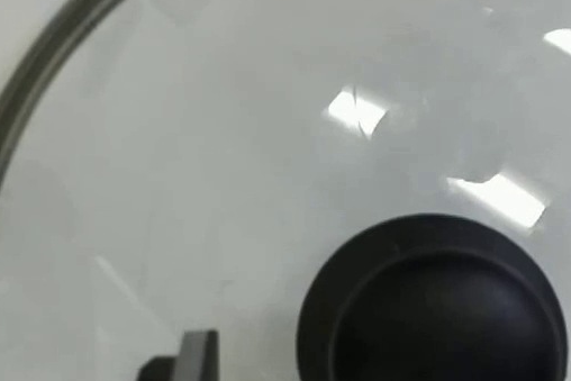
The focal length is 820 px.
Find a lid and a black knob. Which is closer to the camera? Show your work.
Lid: pixel (491, 50), depth ~ 22.2 cm
Black knob: pixel (432, 319), depth ~ 17.9 cm
Compare the depths: 17.9 < 22.2
Closer to the camera: black knob
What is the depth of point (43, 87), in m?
0.231
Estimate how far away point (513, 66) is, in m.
0.222
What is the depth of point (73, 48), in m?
0.230
